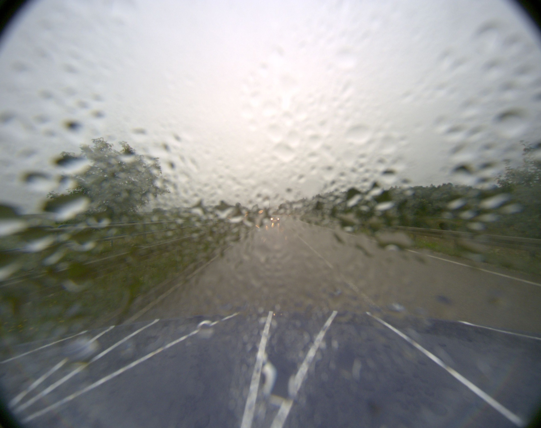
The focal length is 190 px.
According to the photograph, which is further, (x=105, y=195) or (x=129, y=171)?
(x=129, y=171)

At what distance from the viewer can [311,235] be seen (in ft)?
45.8

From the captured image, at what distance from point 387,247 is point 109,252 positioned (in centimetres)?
1197

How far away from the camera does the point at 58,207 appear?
10091 millimetres

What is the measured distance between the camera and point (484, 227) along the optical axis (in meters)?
7.88

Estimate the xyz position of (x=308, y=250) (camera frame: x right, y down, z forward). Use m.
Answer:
(1.65, 1.52, 8.52)

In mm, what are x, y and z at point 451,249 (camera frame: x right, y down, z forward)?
(6839, 1254, 7237)

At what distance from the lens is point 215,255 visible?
25.3 ft

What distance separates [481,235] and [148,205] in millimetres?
105177

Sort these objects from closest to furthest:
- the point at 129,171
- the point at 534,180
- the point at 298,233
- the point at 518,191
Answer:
the point at 518,191 → the point at 534,180 → the point at 129,171 → the point at 298,233

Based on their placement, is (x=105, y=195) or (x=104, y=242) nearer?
(x=104, y=242)

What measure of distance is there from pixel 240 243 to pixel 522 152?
42.4 ft

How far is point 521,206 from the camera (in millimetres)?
7672

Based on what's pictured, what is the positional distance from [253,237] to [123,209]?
837 cm

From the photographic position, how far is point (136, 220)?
11900mm

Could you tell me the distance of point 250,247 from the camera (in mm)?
9576

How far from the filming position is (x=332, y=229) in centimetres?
1805

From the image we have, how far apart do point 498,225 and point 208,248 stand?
11.8 meters

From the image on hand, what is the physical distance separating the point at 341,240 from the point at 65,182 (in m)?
15.5

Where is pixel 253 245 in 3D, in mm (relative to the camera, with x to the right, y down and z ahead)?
(-949, 1569, 10125)

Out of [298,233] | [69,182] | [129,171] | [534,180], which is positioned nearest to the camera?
[534,180]

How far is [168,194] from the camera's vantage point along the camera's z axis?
1426 cm
